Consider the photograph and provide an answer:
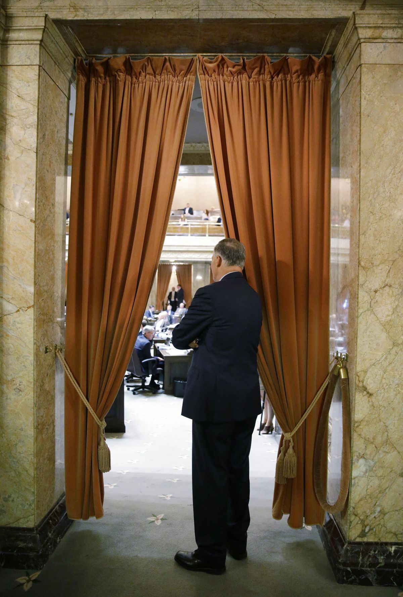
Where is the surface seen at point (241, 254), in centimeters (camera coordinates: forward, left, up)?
(250, -22, 24)

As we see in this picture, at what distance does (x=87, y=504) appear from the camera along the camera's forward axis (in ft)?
9.07

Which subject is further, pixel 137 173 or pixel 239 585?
pixel 137 173

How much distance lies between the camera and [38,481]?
2.55 meters

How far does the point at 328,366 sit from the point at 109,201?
168cm

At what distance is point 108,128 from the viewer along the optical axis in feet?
9.29

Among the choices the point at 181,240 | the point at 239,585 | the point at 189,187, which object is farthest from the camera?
the point at 189,187

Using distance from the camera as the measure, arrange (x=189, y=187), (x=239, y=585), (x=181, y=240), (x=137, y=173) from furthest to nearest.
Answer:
(x=189, y=187) > (x=181, y=240) > (x=137, y=173) > (x=239, y=585)

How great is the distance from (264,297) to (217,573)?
1524mm

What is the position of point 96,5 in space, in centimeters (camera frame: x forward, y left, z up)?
(251, 58, 161)

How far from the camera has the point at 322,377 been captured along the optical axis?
8.96ft

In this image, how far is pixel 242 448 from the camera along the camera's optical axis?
2.50m

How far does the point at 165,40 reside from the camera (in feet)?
9.03

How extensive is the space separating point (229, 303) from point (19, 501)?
5.20ft

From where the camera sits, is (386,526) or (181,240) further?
(181,240)

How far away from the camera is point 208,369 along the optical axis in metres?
2.37

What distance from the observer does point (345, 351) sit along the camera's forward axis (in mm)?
2613

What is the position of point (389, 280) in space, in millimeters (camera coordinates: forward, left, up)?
(2430, -1001, 96)

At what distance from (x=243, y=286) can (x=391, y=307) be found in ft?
2.60

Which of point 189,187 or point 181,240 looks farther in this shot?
point 189,187

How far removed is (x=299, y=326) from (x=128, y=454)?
2513 mm

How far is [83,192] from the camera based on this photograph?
2.86 m

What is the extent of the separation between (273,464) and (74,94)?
349 centimetres
